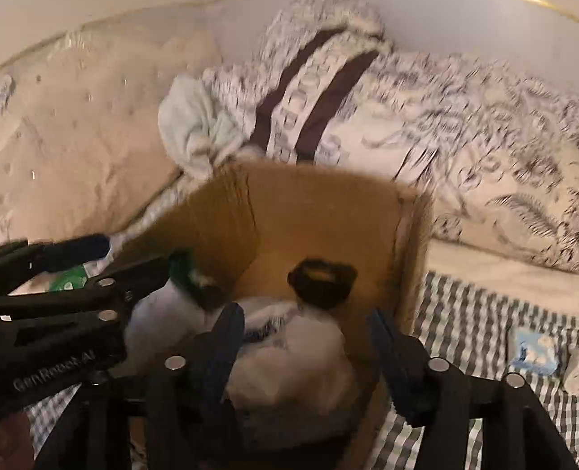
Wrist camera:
pixel 249,47 z-depth: 1218 millimetres
pixel 445,188 distance to camera: 334 millimetres
pixel 151,123 observed depth: 581 millimetres
